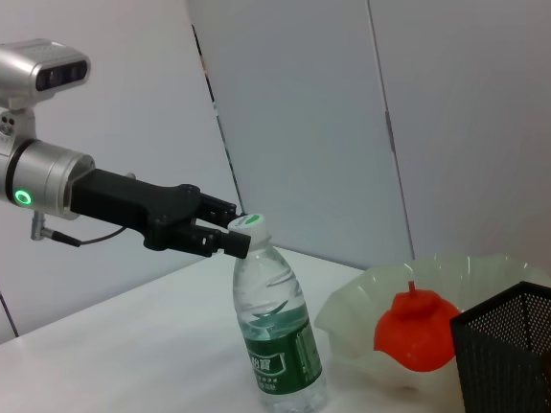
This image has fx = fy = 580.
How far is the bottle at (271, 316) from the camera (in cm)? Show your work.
Real size ~ 5.8 cm
Edge pixels: (239, 326), (306, 307)
Size in pixels = sqrt((306 - 239)**2 + (326 - 307)**2) = 70 px
Distance from the camera = focal length * real size / size in pixels = 580 * 5.8 / 70 = 48.1 cm
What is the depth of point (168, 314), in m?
0.80
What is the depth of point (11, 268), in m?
0.86
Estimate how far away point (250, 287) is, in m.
0.48
